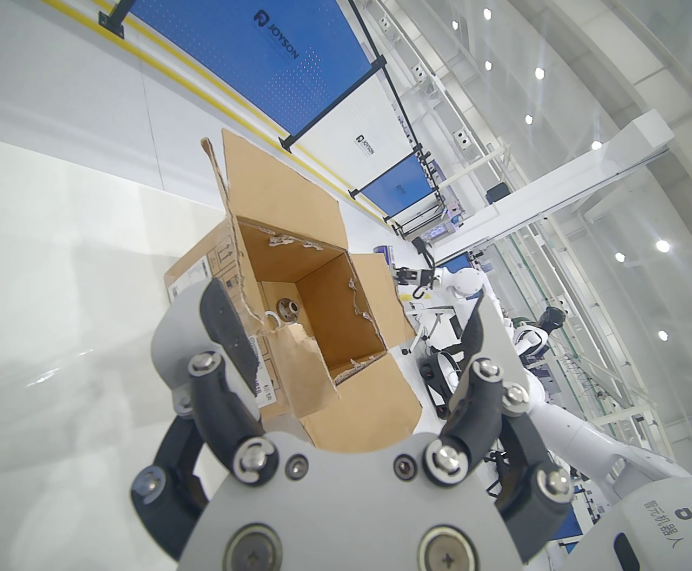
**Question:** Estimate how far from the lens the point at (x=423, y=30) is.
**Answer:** around 6.28 m

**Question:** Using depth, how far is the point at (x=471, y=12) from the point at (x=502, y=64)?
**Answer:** around 1.48 m

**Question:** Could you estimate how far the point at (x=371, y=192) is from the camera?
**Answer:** around 3.93 m

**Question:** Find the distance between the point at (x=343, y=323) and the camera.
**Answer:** around 0.57 m

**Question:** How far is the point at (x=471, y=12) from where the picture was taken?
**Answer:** around 5.82 m

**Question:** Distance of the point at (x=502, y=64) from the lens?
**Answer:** around 6.18 m

